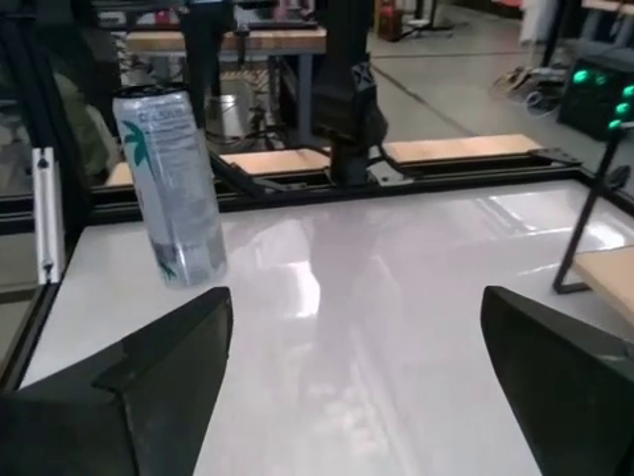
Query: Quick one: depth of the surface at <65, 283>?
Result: roughly 18 inches
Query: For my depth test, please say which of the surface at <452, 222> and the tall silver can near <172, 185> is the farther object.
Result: the surface at <452, 222>
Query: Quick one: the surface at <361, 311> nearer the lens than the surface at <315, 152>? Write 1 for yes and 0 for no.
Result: 1
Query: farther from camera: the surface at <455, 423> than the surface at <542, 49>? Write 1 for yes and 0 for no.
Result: 0
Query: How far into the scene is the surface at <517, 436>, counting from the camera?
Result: roughly 12 inches
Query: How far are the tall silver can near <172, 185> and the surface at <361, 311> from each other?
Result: roughly 9 inches
